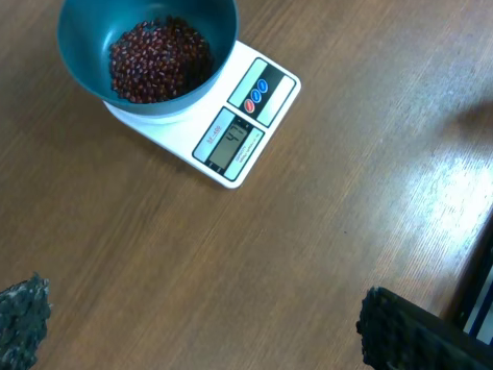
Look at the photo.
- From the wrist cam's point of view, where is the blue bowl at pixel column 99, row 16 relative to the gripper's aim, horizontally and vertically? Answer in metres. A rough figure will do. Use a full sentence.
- To center the blue bowl at pixel column 99, row 16 on the tool axis, the gripper moves 0.12 meters to the left and 0.07 meters up.
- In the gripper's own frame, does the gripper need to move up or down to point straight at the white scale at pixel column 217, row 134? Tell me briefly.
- Move the gripper down.
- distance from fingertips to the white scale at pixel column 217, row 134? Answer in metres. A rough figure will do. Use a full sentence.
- The white scale at pixel column 217, row 134 lies roughly 0.29 meters from the fingertips.
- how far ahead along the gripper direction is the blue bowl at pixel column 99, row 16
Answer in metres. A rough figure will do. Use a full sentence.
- The approach-axis offset between the TCP and the blue bowl at pixel column 99, row 16 is 0.33 meters.
